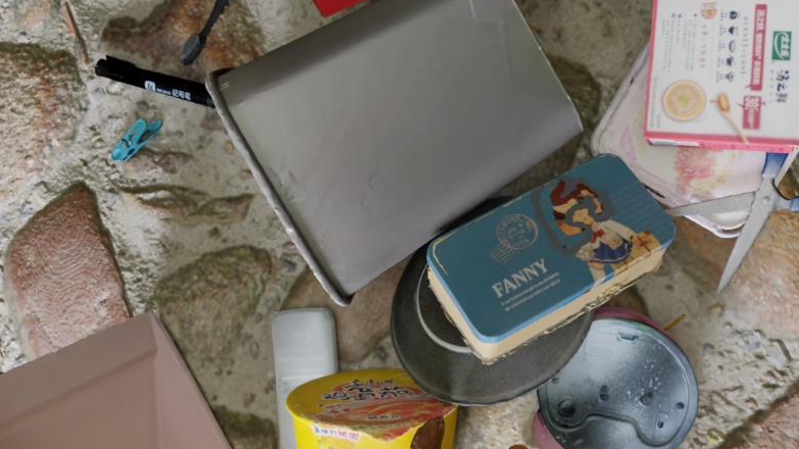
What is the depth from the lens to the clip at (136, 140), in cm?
87.0
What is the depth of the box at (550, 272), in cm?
67.3
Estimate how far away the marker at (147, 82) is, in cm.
87.2
